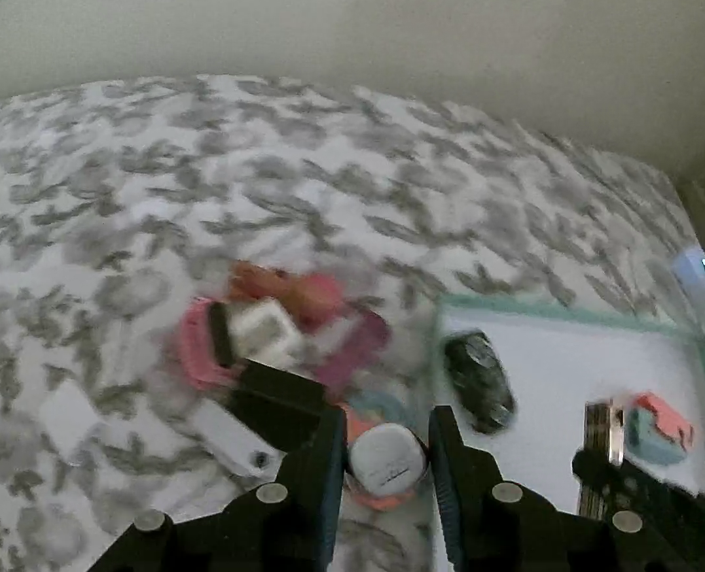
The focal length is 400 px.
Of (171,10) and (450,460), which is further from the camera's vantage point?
(171,10)

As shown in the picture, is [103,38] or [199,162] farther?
[103,38]

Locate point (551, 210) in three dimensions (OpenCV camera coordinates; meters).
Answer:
(0.199, -0.079, 0.367)

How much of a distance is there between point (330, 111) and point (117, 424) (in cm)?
36.6

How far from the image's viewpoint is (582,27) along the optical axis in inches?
14.50

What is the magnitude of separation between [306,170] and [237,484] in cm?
27.0

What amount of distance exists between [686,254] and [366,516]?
430mm

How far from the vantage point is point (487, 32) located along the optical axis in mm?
402

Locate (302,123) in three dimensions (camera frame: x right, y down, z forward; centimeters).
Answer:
(-5.5, -17.2, 40.0)

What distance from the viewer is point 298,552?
0.210 feet

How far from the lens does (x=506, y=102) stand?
471 mm

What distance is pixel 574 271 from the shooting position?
0.332m

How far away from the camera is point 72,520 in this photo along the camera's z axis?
183 millimetres

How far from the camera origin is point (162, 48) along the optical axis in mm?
435

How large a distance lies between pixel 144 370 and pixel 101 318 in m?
0.061

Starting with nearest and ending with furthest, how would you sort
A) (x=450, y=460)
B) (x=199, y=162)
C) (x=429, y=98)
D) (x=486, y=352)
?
1. (x=450, y=460)
2. (x=486, y=352)
3. (x=199, y=162)
4. (x=429, y=98)

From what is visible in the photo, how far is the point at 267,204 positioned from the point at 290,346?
0.140 m

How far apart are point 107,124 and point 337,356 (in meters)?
0.398

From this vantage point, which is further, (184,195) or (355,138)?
(355,138)

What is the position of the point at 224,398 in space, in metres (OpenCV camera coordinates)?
(-0.070, 0.059, 0.203)

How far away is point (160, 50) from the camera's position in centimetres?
43.6

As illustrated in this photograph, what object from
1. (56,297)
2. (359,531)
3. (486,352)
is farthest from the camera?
(56,297)

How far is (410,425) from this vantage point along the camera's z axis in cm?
24.7
